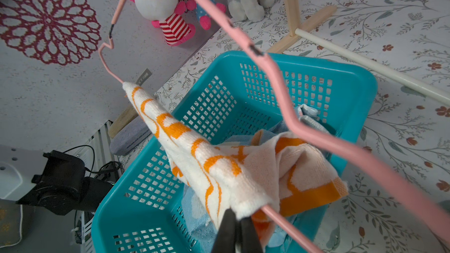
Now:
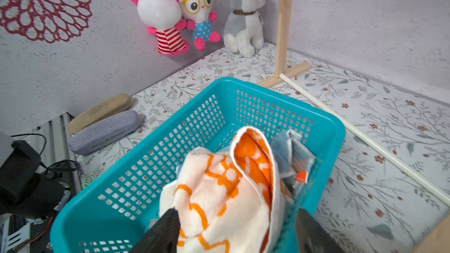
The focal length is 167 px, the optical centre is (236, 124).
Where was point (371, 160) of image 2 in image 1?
[431, 115]
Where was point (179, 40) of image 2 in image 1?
[183, 25]
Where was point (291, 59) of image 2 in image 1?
[310, 6]
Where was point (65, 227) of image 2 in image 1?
[100, 223]
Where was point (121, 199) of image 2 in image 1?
[145, 194]
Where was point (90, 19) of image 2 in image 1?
[100, 31]
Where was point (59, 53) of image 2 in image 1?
[86, 70]
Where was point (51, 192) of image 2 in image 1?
[103, 190]
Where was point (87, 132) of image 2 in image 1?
[120, 135]
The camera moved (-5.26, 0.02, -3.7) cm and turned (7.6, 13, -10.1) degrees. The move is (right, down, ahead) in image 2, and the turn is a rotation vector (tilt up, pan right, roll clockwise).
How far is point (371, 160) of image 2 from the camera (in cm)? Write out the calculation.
In image 1: (431, 115)
Lens distortion: small
Without the rotation = (431, 115) rotated by (-7.6, -13, 10.1) degrees = (358, 162)
Shift in x = 358 - 371 = -13 px
Pixels from centre = 358 - 236 = 122 px
Depth = (focal length * move right - pixels from centre * move ahead) / shift = (167 * (-5.26) - 122 * (-3.7)) / (-13) = (-878.42 - (-451.4)) / (-13) = -427.02 / (-13) = 32.8 cm
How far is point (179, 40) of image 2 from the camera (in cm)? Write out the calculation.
In image 1: (183, 25)
Lens distortion: small, but non-square pixels can throw off triangulation
Depth: about 57.8 cm
